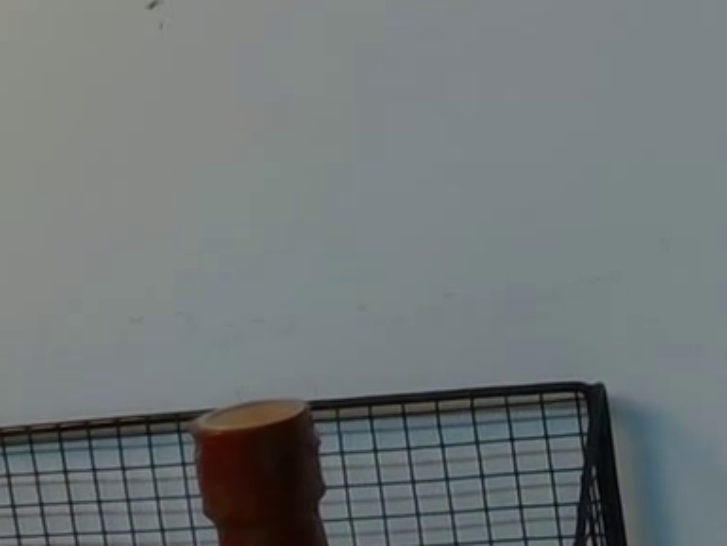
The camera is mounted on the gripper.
Report the depth value at the point at column 363, row 267. Looks like 0.632 m.
Give me the depth of the point at column 167, row 195. It's roughly 0.647 m from the lens.
In this photo, does the point at column 65, row 210 lie less than 1 m from the point the shot was taken from? yes
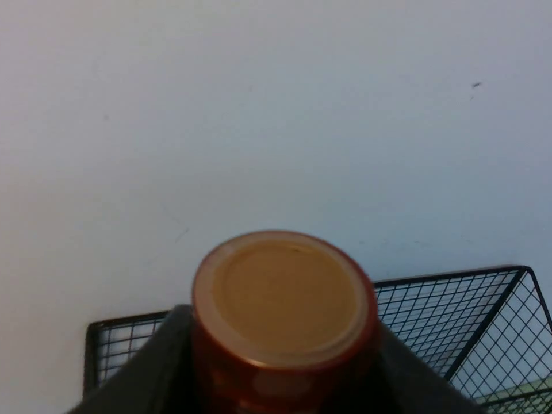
Report the depth value at the point at column 422, row 22. Looks like 0.249 m.
Give me the depth of the point at column 526, row 39. It's roughly 0.280 m from the lens.
In this photo, does the point at column 130, row 380 lie less than 0.15 m from the point the shot was taken from? yes
